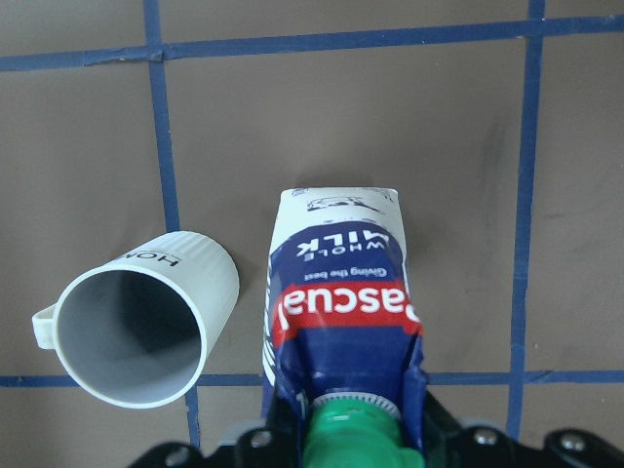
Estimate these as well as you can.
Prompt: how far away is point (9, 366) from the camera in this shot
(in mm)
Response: About 360mm

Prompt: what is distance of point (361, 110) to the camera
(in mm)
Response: About 296mm

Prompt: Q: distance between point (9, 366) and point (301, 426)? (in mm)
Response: About 340mm

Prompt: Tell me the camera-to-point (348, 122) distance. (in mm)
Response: About 298mm

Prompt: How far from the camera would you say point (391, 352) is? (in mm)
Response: About 133mm

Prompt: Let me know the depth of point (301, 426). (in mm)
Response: About 129mm

